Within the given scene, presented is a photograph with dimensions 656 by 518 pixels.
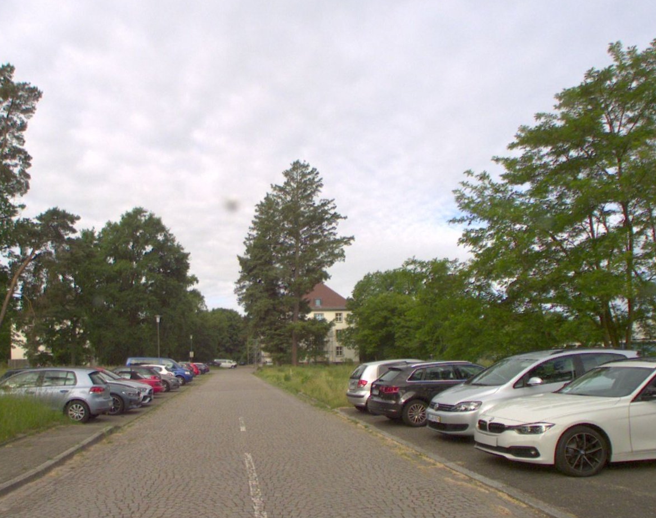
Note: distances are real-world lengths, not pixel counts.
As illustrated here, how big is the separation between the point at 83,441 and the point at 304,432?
4.68 meters

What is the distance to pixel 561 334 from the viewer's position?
63.3 feet

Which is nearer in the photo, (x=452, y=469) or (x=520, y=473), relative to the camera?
(x=520, y=473)

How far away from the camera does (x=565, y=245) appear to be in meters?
19.5

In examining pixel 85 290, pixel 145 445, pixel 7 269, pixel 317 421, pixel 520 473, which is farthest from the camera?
pixel 85 290

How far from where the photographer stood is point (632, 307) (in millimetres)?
19020

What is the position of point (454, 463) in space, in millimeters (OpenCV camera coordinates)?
(1885, 3108, 8504)

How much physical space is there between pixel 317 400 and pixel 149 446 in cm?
1174

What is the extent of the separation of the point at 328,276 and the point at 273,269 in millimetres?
8061

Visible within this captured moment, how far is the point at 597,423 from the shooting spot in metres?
7.55

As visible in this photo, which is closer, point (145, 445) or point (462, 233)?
point (145, 445)

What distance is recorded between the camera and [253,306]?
7792 centimetres

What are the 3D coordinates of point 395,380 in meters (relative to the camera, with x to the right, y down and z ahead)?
(1.47, 2.77, 12.79)

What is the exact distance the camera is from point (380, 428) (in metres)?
12.8

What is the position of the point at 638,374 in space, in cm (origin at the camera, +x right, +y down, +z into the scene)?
(437, 172, 878)

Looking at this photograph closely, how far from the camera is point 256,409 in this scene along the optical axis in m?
16.9

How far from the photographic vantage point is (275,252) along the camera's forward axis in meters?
78.9

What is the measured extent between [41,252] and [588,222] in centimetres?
5658

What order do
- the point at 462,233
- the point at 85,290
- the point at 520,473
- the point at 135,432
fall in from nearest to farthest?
the point at 520,473
the point at 135,432
the point at 462,233
the point at 85,290

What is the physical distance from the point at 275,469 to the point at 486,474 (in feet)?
9.47

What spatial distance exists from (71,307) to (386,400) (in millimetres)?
62898

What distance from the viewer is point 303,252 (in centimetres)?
8080

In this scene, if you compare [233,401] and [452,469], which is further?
[233,401]
